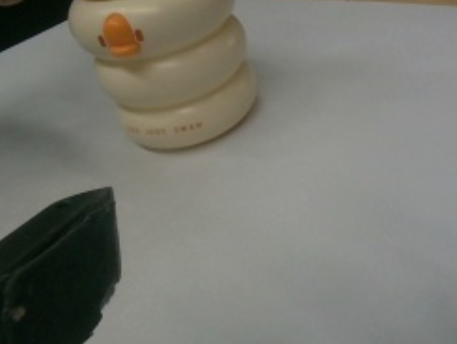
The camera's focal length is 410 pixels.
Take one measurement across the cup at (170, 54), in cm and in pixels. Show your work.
Actual size ≈ 9.3 cm
Edge pixels: (100, 78), (243, 30)
Apparent size = sqrt((243 - 100)^2 + (78 - 30)^2) = 151 px
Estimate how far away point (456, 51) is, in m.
0.306
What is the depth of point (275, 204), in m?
0.221
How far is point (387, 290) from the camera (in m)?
0.170
